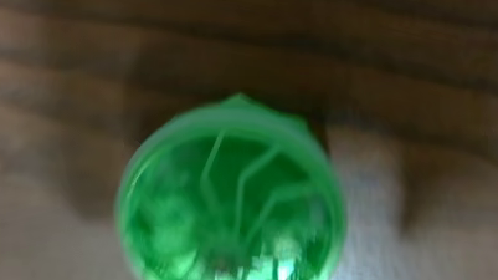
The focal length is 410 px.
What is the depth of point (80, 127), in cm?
11.0
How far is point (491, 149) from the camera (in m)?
0.100
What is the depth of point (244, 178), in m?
0.082
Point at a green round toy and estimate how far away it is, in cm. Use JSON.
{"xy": [232, 214], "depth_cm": 8.4}
